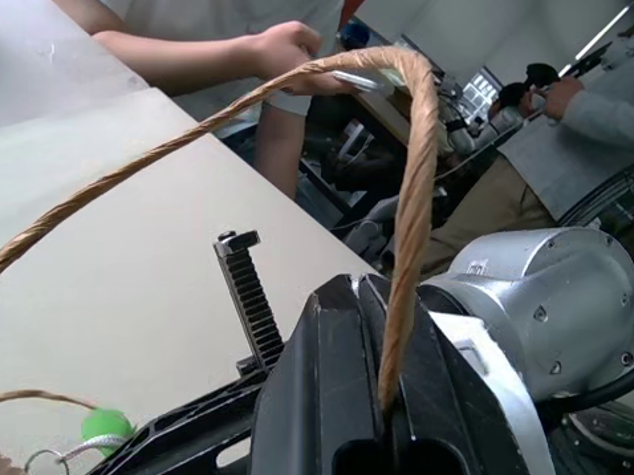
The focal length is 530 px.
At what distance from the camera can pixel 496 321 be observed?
18.4 cm

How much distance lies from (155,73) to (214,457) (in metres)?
0.623

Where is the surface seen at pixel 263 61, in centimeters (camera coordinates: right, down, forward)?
(-6.7, -22.1, 66.7)

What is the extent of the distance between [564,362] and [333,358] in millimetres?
159

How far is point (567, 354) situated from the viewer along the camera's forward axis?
0.194 meters

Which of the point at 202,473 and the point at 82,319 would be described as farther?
the point at 82,319

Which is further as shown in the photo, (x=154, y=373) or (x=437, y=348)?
(x=154, y=373)

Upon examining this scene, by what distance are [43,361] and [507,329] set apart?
0.211m

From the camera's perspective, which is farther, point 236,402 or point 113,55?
point 113,55

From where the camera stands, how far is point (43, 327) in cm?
26.1

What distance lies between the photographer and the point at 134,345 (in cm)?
29.3

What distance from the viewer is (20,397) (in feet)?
0.743

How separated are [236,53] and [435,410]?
2.177 feet

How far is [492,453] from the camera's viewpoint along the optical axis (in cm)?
5.9

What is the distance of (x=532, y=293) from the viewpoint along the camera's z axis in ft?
0.631

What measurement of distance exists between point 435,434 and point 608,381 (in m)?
0.187

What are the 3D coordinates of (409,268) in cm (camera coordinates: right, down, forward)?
(1.1, 0.4, 6.3)

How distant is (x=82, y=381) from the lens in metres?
0.253

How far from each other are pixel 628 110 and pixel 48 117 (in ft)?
3.398

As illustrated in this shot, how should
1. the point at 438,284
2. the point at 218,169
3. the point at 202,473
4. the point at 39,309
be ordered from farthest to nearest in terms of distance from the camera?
the point at 218,169
the point at 39,309
the point at 438,284
the point at 202,473

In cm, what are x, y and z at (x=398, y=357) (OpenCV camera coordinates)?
(1.0, 1.5, 6.5)

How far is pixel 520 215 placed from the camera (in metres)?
1.194

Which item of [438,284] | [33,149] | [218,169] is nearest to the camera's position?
[438,284]
